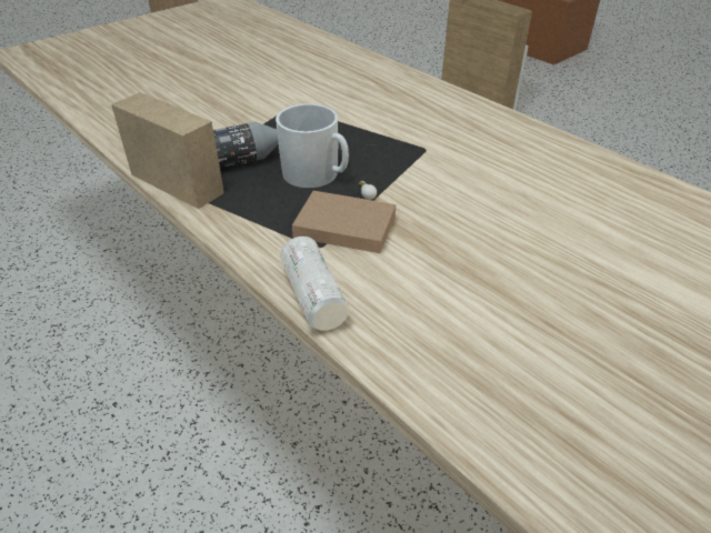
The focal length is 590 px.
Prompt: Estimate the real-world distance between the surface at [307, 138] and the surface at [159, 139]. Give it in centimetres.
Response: 21.9 cm

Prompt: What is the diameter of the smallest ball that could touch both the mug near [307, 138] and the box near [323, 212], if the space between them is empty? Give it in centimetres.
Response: 4.2 cm

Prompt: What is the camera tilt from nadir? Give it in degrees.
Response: 49°

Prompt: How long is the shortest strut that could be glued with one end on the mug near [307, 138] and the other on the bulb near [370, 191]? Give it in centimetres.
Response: 3.2 cm

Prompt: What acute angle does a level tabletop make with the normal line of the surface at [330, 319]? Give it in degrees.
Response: 0°

